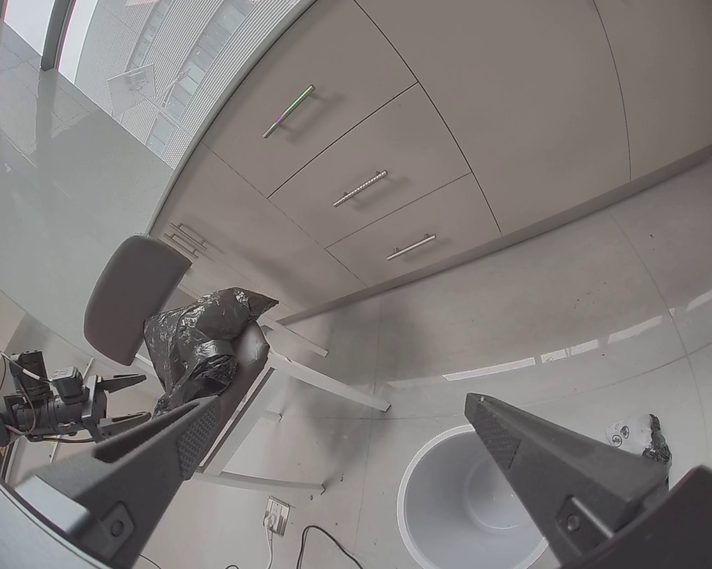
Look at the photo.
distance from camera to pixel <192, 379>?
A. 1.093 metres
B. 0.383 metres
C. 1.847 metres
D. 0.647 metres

B.

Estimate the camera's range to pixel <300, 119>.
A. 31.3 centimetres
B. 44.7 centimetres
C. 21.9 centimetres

B.

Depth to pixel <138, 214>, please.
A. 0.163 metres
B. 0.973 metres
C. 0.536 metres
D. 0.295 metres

B.

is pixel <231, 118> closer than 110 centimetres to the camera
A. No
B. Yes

B.

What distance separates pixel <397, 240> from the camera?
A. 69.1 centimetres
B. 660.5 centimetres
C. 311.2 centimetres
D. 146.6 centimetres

A.

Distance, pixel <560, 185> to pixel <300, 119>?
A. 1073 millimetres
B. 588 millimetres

B.

